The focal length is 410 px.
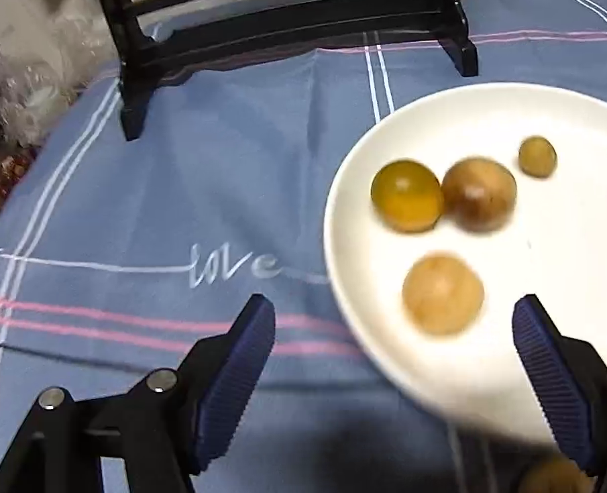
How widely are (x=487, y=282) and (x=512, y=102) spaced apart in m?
0.148

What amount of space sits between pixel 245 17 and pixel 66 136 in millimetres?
230

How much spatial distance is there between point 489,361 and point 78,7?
131.5 cm

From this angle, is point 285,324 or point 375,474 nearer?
point 375,474

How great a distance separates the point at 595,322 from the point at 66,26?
1.378 m

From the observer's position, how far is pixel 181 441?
0.072 m

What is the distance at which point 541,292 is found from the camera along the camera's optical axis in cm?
19.5

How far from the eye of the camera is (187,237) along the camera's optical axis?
0.269 m

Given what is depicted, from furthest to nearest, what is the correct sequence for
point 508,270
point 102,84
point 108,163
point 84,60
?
1. point 84,60
2. point 102,84
3. point 108,163
4. point 508,270

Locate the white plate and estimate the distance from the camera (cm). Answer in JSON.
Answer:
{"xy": [593, 115], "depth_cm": 23.7}

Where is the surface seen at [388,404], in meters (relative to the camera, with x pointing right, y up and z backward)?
(0.036, -0.073, -0.178)

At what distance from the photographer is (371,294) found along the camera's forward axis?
0.667 ft

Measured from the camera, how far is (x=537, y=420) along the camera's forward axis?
0.146 m

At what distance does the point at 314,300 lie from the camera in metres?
0.221

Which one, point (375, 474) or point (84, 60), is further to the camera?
point (84, 60)

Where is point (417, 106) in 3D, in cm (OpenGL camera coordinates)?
(7.7, 9.6, -26.4)

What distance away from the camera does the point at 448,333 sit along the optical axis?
7.34 inches

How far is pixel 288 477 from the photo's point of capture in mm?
172
